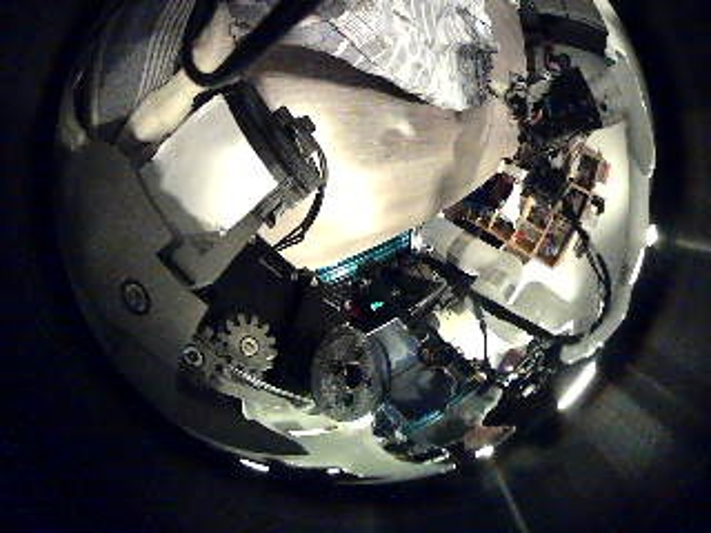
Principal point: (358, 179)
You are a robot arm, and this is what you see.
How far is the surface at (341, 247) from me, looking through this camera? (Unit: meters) 0.261
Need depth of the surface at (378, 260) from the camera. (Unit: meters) 0.470
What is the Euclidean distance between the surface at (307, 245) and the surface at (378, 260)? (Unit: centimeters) 31.2
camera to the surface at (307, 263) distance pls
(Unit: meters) 0.240
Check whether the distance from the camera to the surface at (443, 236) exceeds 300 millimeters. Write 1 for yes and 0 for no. 1
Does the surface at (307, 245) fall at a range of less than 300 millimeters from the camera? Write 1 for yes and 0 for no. 1
